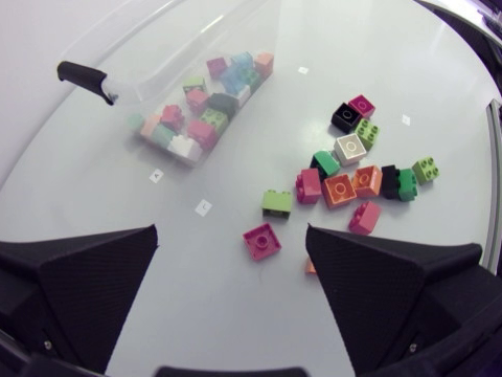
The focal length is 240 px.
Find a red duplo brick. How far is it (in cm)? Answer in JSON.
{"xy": [261, 240], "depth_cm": 24.9}
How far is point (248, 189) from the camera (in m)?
0.29
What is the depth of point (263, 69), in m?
0.34
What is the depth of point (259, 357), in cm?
20.0
